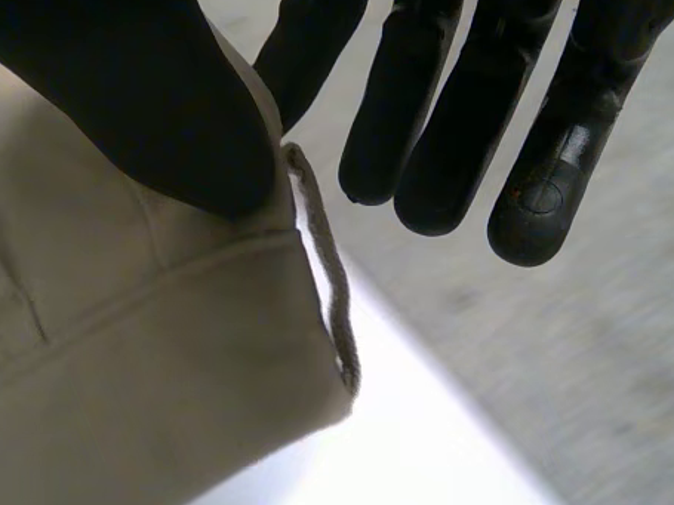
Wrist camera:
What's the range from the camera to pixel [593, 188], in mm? 563 mm.
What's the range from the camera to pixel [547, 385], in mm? 600 mm.
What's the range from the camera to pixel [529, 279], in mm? 597 mm.
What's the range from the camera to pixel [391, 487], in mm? 424 mm.
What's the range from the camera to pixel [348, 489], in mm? 393 mm.
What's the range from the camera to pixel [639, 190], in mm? 547 mm.
